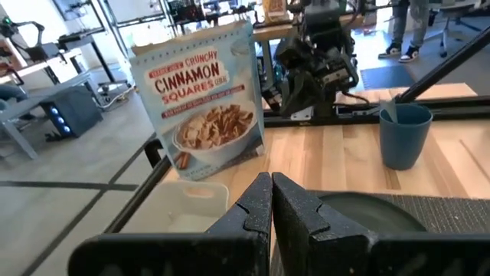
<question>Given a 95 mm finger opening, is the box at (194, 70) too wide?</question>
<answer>Yes.</answer>
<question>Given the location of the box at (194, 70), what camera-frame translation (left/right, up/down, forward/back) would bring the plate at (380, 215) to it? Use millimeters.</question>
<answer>291 mm to the left, 234 mm up and 50 mm forward.</answer>
